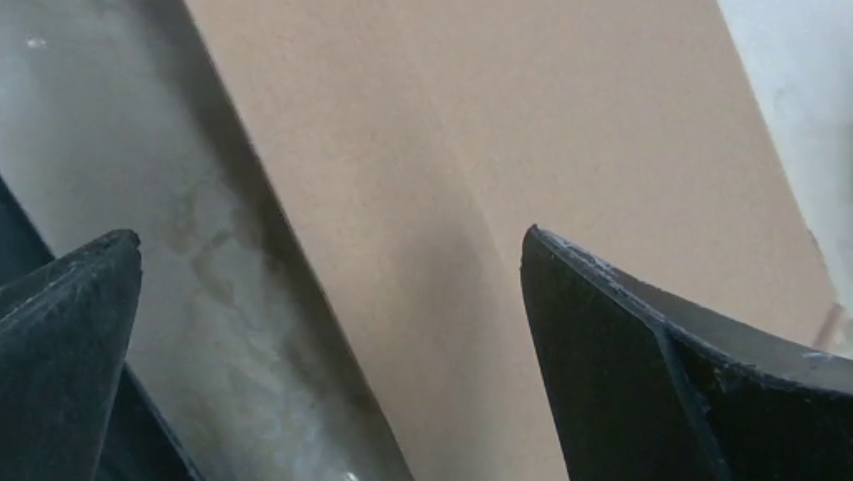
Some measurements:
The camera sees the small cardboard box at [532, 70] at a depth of 19 centimeters.
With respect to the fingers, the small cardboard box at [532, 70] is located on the right.
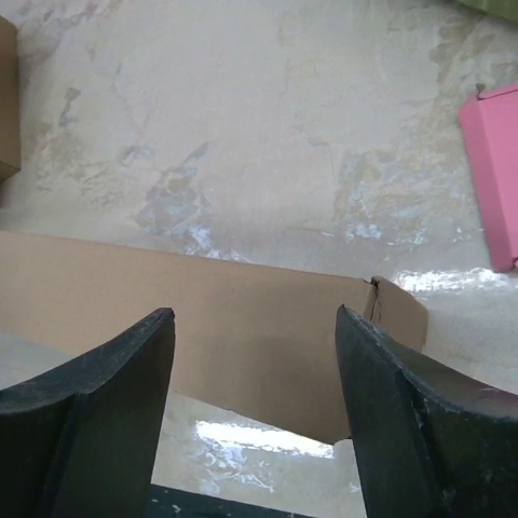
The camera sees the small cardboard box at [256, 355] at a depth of 17 centimeters.
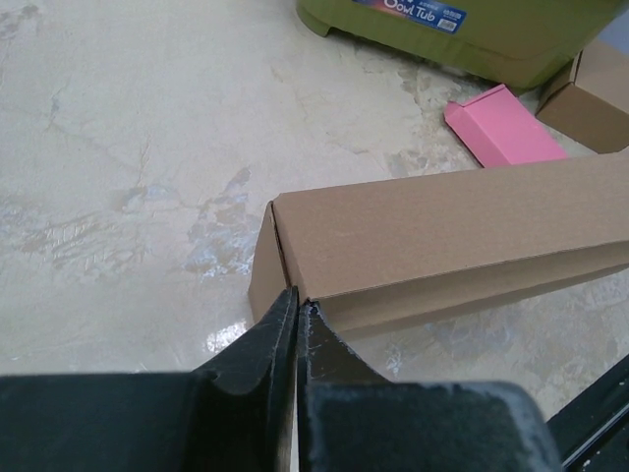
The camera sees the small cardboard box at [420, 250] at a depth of 15 centimeters.
